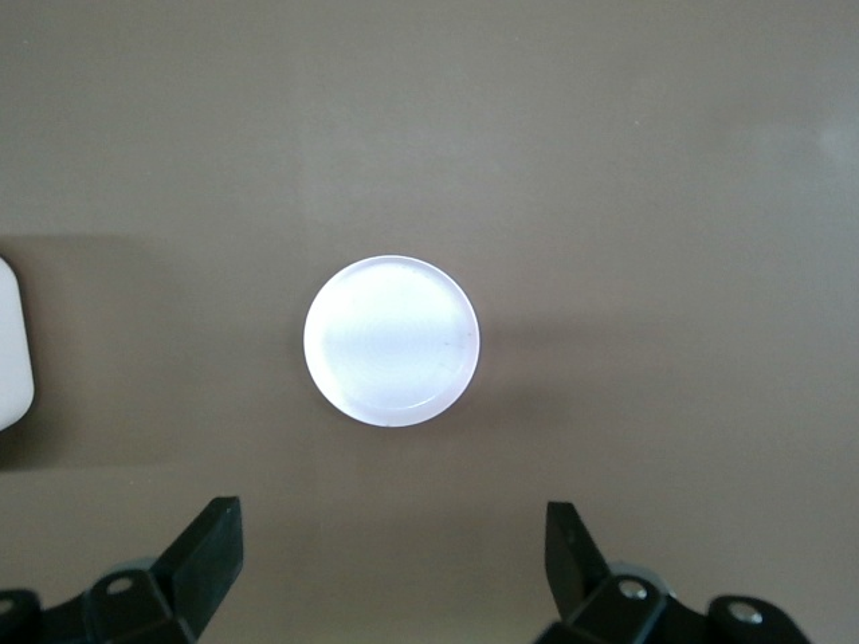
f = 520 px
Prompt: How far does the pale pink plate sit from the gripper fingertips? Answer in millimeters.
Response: I estimate 404 millimeters.

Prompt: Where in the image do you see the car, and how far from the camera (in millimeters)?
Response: I'd need a view that shows the car, and this one doesn't.

